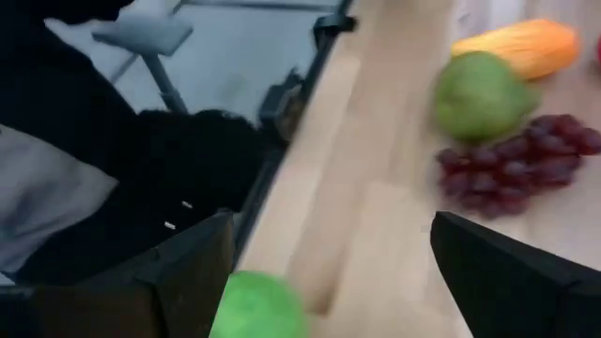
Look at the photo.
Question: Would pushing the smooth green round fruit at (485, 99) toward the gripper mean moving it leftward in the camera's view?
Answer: yes

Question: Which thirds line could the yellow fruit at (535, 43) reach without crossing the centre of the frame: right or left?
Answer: right

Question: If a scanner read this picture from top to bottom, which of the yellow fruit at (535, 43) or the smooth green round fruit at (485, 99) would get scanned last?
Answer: the smooth green round fruit

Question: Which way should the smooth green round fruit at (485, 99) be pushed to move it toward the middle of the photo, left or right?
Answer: left

